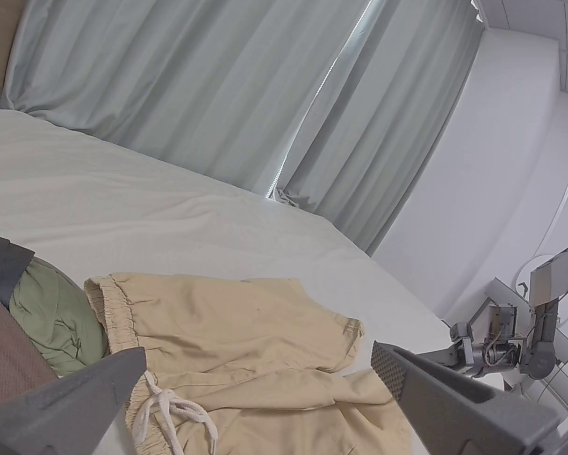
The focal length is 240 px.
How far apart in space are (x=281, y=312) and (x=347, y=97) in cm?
136.1

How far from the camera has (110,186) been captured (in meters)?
0.524

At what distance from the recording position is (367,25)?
3.732ft

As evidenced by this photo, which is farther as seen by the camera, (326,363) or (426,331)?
(426,331)

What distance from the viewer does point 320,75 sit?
1201 millimetres

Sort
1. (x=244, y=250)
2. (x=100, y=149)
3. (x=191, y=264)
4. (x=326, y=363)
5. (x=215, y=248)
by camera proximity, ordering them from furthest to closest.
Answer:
1. (x=100, y=149)
2. (x=244, y=250)
3. (x=215, y=248)
4. (x=191, y=264)
5. (x=326, y=363)

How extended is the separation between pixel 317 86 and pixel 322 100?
8.6 cm

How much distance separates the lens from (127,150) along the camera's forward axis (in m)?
0.885

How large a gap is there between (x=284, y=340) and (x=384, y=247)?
2.110 meters

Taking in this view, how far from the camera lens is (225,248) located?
1.913 feet

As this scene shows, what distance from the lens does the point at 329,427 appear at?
0.266 m

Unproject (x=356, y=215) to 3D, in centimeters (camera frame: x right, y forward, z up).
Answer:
(58.4, 193.4, 9.9)

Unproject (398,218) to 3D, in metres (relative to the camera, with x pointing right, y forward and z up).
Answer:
(1.065, 2.180, 0.080)

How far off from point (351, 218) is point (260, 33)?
1.421m

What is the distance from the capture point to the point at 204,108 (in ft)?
3.341

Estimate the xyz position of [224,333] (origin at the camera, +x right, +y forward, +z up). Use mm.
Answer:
(-76, 295, -139)

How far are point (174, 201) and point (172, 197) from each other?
2.9 centimetres

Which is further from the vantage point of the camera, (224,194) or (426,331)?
(224,194)

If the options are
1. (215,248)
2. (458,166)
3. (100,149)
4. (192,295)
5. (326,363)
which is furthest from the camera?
(458,166)

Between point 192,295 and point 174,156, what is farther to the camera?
point 174,156

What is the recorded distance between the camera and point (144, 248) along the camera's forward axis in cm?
40.3

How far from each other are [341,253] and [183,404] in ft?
3.323

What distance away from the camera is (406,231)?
2127 mm
